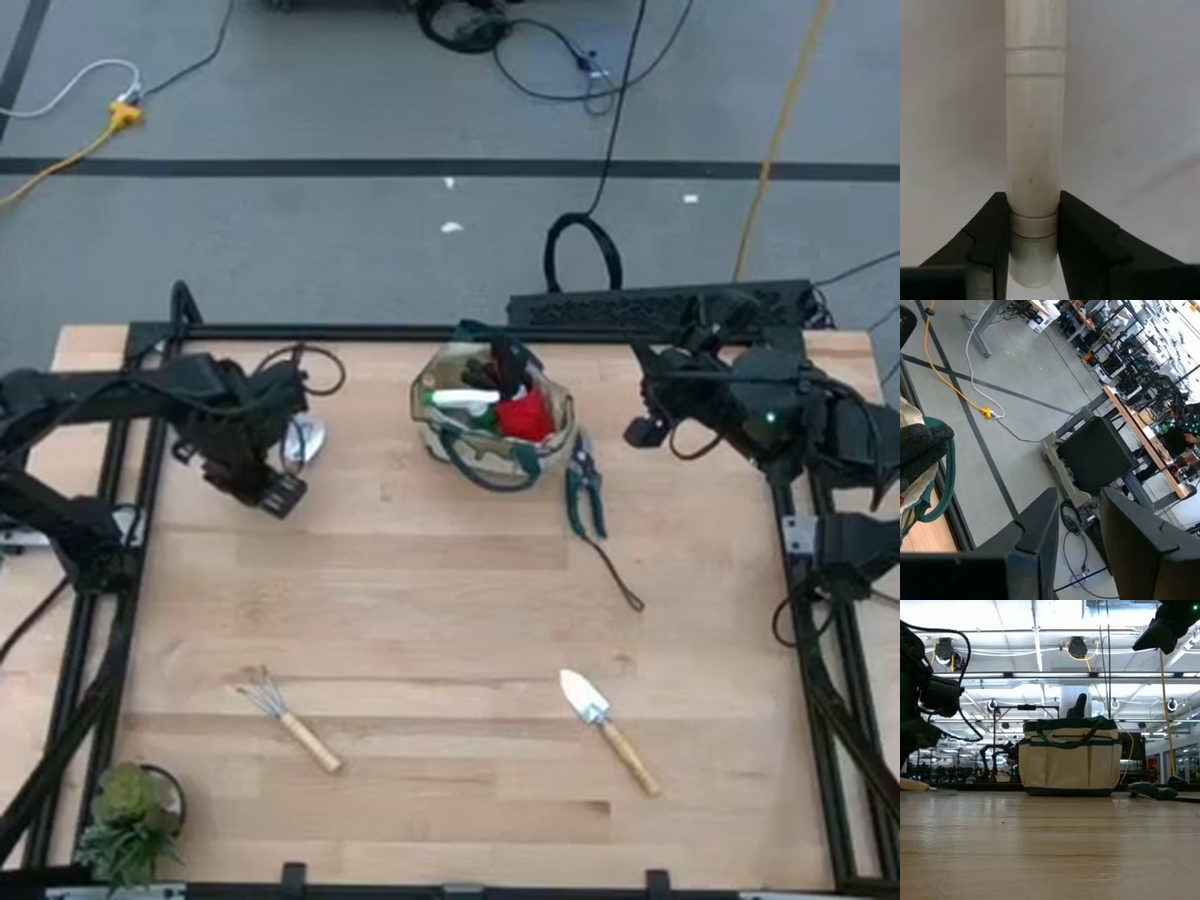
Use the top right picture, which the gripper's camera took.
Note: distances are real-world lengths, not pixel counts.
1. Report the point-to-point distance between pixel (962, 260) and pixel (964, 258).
0.001 meters
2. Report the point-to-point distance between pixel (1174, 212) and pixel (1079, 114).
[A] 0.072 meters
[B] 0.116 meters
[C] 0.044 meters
A
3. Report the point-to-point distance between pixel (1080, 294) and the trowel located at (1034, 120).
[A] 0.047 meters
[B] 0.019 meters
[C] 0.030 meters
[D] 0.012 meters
A
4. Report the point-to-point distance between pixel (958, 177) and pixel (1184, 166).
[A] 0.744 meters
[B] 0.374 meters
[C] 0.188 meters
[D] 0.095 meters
D
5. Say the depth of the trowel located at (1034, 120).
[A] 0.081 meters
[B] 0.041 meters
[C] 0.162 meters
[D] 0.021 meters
A
